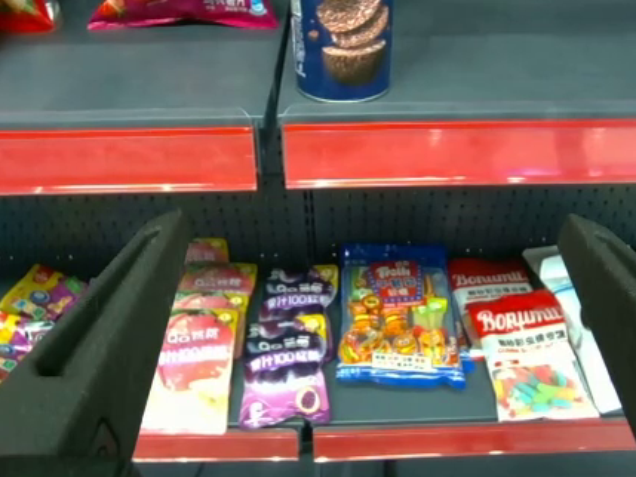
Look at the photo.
- estimated 3D distance, point [220, 249] to point [212, 108] (cm): 47.2
- line length point [276, 325] to point [31, 11] (cm): 44.4
- point [212, 108] camera depth (cm): 31.2
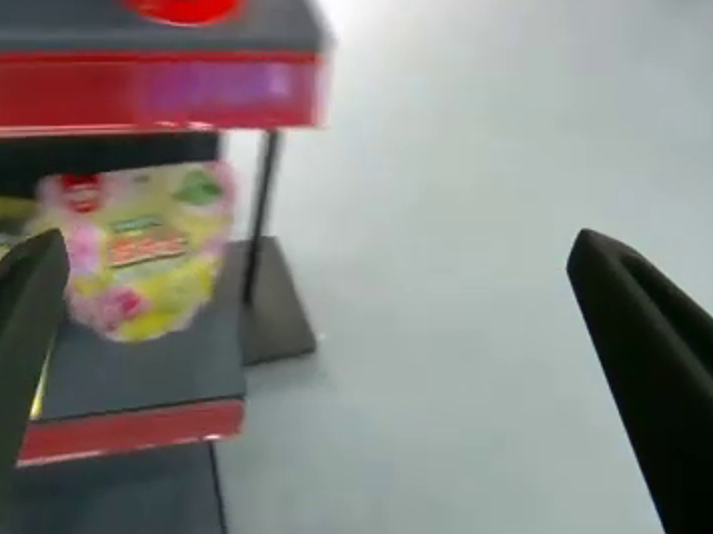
- estimated 3D distance, point [339, 335] to point [451, 469] (cm): 34.4
- line length point [303, 153] to point [513, 253] (cm): 58.2
- point [451, 469] camera depth (cm): 129.5
